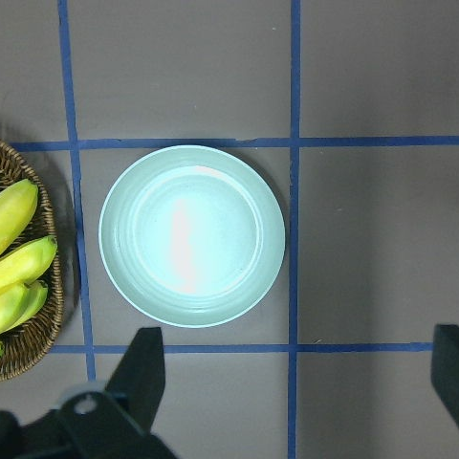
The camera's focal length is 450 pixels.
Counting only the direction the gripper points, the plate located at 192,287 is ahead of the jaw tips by thirty-three centimetres.
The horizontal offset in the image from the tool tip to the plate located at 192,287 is ten centimetres to the left.
